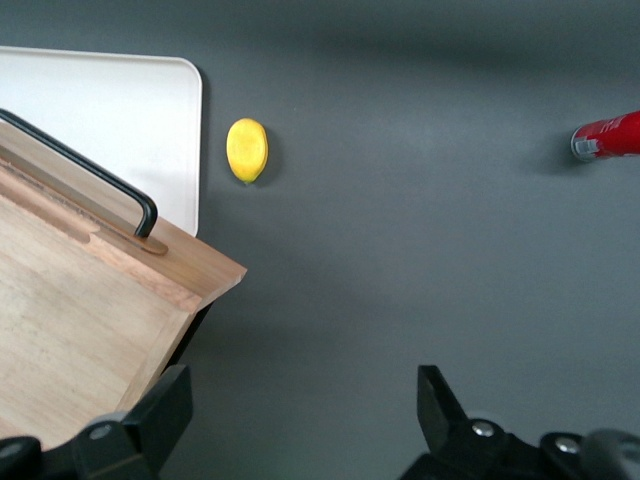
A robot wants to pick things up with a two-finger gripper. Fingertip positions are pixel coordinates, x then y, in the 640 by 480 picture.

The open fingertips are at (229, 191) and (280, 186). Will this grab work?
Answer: No

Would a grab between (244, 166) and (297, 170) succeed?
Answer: No

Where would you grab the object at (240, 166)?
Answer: [[225, 154], [276, 149]]

